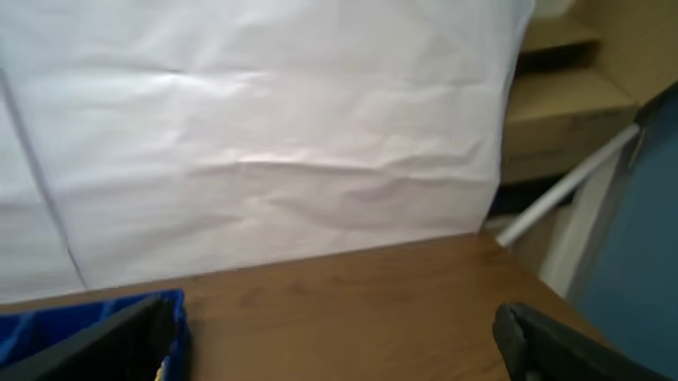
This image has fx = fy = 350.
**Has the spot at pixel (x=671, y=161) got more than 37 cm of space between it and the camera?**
Yep.

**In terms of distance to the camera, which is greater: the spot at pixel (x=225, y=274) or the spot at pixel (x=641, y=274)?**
The spot at pixel (x=641, y=274).

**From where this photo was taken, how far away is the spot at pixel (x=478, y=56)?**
58.9 cm.

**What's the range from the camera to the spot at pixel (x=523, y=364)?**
8.6 cm.

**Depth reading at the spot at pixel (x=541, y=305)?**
59.4 cm.

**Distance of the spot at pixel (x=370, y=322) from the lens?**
56.0 cm.

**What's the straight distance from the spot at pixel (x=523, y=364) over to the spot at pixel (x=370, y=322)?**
50.2 cm.

